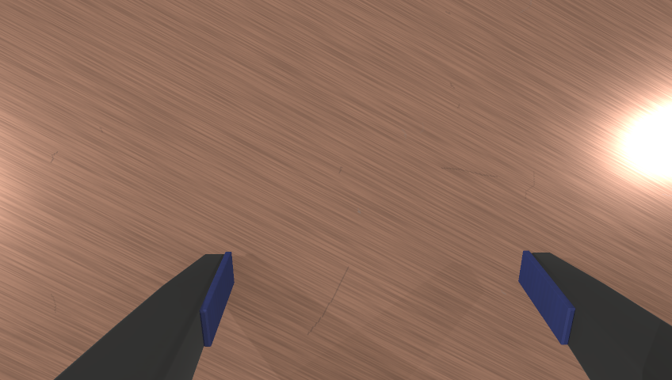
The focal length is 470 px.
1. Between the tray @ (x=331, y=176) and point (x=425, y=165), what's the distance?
Approximately 1.0 inches.
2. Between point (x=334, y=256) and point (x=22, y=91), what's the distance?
Approximately 3.4 inches.
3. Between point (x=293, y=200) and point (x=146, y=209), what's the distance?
Approximately 1.4 inches.
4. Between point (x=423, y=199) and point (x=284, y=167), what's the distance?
Approximately 1.5 inches.
